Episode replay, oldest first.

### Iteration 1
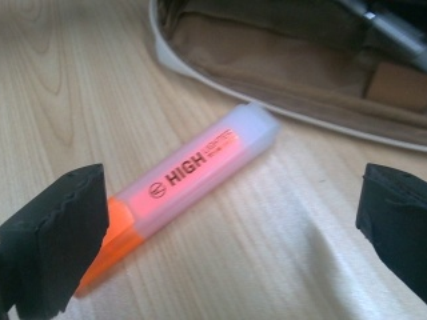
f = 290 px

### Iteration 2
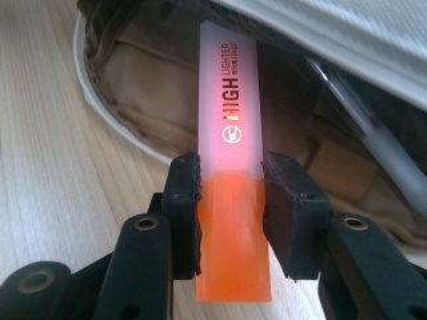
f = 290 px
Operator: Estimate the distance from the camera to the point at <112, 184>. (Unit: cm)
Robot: Looks like 14.3 centimeters.
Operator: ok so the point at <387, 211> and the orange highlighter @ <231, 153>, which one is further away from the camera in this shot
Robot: Probably the point at <387, 211>.
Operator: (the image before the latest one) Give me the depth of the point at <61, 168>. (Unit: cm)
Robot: That's 15.0 centimeters.
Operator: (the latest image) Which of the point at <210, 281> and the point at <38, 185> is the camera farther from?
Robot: The point at <38, 185>.
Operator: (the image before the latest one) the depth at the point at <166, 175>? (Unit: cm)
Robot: It's about 12.9 centimeters away.
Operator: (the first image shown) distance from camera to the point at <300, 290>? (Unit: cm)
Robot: About 11.7 centimeters.
